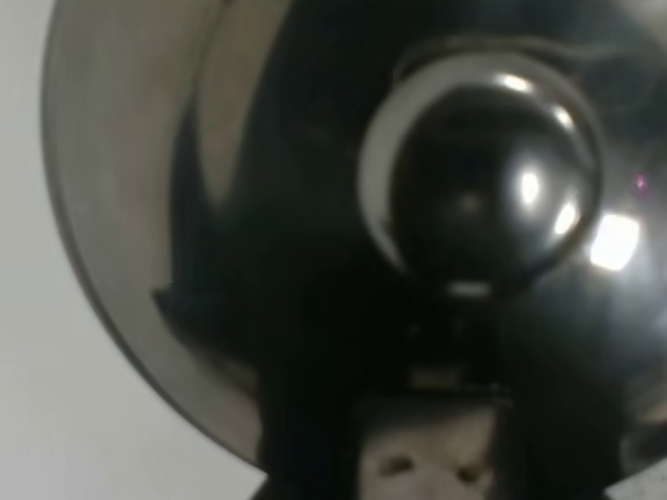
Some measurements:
Relative to the camera, point (79, 449) sits at a depth of 37 cm.
Relative to the camera, point (30, 155) sits at a depth of 35 cm.
Relative to the camera, point (101, 434) sits at a depth of 36 cm.
Relative to the camera, point (41, 359) sits at a depth of 37 cm.
Relative to the camera, point (75, 284) sits at a depth of 36 cm.
